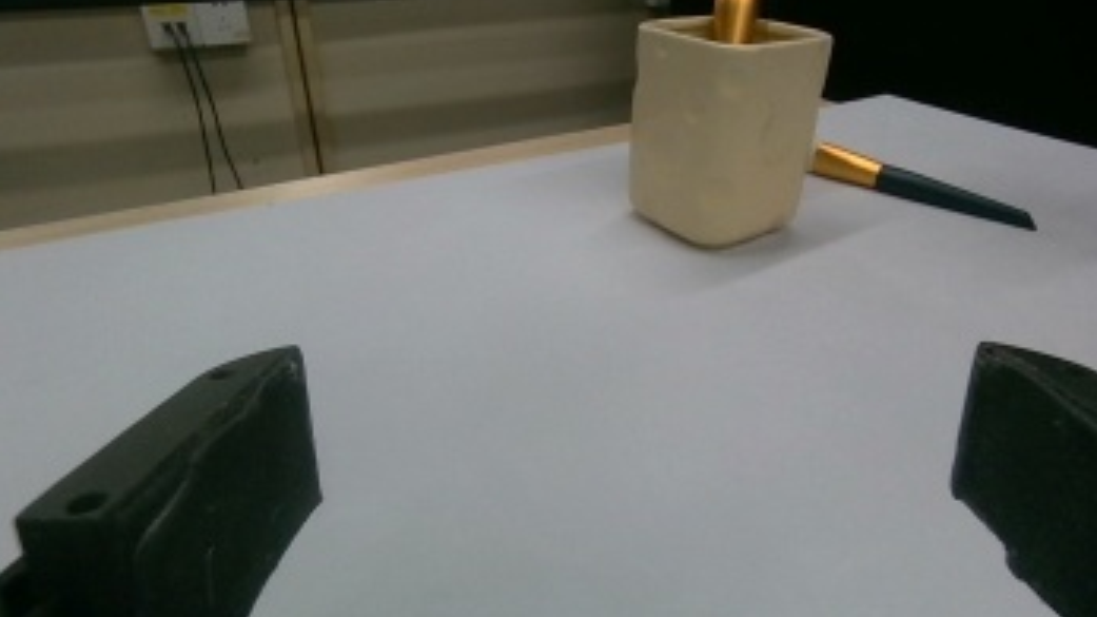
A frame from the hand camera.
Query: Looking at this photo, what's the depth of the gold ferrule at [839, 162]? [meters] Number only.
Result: 0.474
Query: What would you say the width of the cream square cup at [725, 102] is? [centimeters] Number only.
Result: 9.7
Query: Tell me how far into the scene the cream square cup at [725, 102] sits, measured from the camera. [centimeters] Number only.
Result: 33.3
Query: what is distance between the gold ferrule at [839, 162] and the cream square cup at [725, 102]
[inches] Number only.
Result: 7.1
